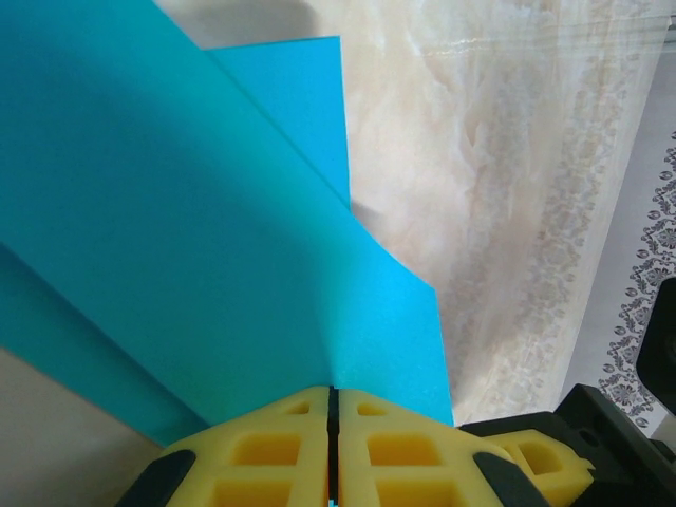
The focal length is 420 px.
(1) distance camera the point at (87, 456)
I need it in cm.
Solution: Around 6.5 cm.
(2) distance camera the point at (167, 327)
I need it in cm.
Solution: Around 6.4 cm.
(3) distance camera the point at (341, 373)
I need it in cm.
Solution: Around 9.4 cm.
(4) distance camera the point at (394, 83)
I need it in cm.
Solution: Around 10.6 cm.
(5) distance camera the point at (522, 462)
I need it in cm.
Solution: Around 12.7 cm.
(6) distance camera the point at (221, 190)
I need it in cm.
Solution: Around 6.3 cm.
